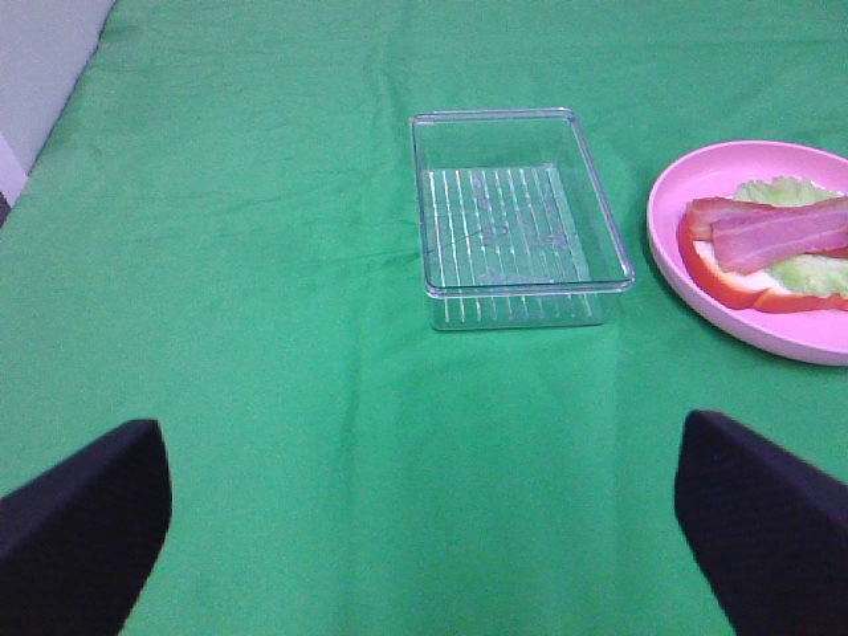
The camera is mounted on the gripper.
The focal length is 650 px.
Along the gripper's pointing direction, the plate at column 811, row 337 lies ahead of the fingertips by 29.1 cm.
